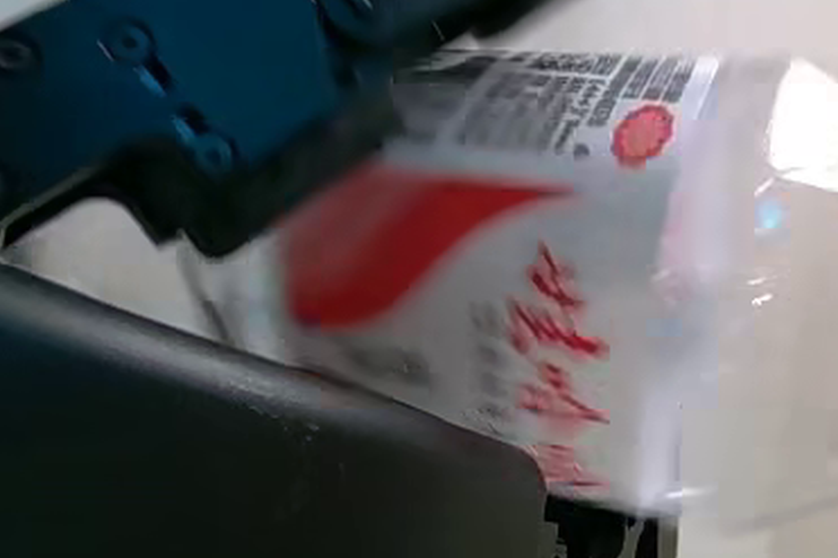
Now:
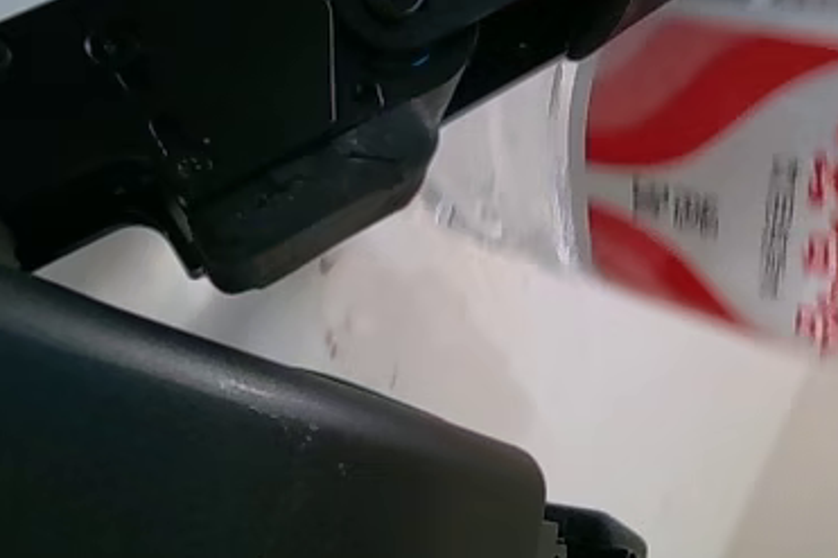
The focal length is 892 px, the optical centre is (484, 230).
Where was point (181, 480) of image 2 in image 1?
on the gripper
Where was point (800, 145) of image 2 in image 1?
[493, 291]
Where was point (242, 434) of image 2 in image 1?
on the gripper
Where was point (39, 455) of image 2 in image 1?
on the gripper
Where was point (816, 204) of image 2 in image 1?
[519, 351]
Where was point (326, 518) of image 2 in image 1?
on the gripper
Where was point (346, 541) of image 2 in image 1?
on the gripper
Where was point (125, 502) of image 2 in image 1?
on the gripper
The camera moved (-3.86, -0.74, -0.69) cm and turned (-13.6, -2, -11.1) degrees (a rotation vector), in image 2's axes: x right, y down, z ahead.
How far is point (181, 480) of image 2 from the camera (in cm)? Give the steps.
Match in image 1: it moves with the camera, so can't triangulate
Estimated depth: about 5.8 cm
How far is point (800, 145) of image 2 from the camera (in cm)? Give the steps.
Match in image 1: (493, 291)
Lens distortion: small
With the camera's turn undone = (493, 291) rotated by (13.6, 2, 11.1) degrees = (533, 83)
Parallax in x = 533 - 800 = -267 px
Pixels from centre = 533 - 484 = 49 px
Depth = (focal length * move right - pixels from centre * move ahead) / parallax = (892 * (-3.86) - 49 * (-0.69)) / (-267) = (-3443.12 - (-33.81)) / (-267) = -3409.31 / (-267) = 12.8 cm
